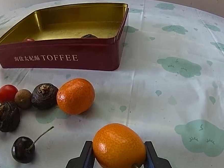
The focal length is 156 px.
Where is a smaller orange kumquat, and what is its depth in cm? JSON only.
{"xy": [119, 149], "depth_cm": 9.8}
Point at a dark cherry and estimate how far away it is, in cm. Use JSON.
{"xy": [23, 149], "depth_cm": 12.5}
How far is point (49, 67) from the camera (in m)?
0.220
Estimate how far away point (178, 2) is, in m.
0.516
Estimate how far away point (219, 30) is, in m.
0.341
